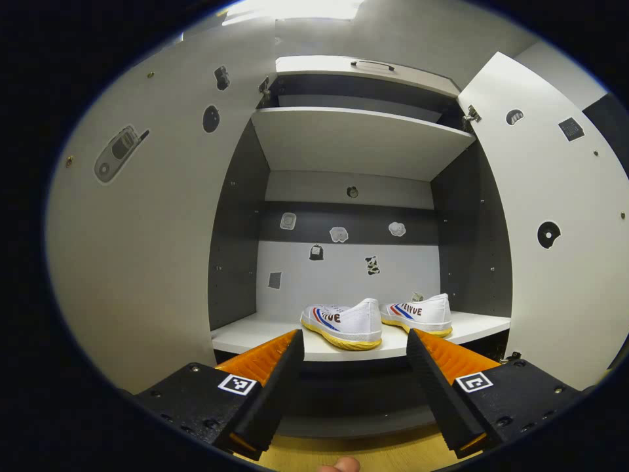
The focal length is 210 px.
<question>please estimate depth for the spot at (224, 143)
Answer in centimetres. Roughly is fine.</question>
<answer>Depth: 24 cm.</answer>
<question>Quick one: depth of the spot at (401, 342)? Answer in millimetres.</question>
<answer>I'd say 240 mm.</answer>
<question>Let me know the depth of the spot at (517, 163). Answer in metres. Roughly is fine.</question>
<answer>It's 0.20 m away.</answer>
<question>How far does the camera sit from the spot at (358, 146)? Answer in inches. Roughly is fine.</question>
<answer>About 17 in.</answer>
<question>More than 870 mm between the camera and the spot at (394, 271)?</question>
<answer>No</answer>
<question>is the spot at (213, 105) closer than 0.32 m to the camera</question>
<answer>Yes</answer>
